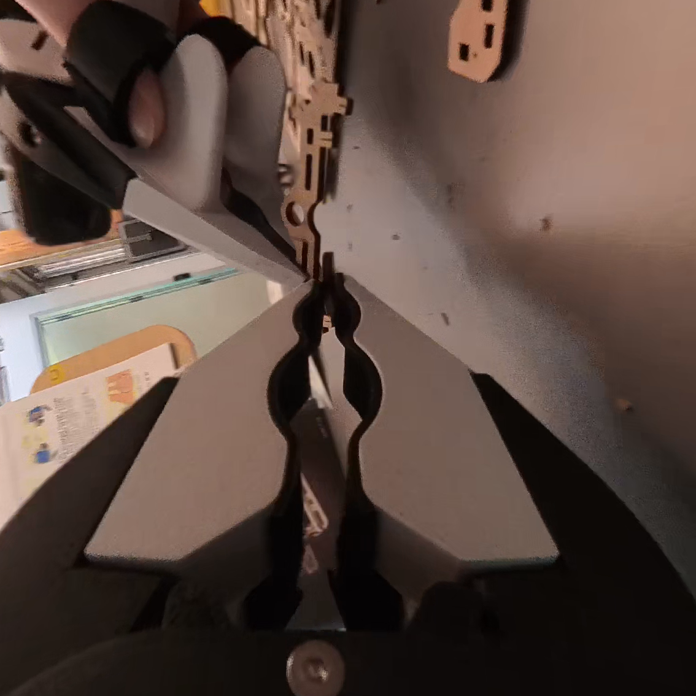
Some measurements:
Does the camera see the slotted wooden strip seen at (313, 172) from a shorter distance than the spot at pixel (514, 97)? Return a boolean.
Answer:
false
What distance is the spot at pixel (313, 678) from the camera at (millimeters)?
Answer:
roughly 54 millimeters
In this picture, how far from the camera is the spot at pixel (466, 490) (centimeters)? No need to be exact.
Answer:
roughly 7 centimeters
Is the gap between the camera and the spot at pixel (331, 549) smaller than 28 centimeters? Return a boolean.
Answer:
false
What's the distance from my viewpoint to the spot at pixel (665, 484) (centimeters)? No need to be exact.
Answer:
roughly 9 centimeters
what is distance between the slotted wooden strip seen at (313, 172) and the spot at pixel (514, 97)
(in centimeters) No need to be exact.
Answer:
roughly 6 centimeters
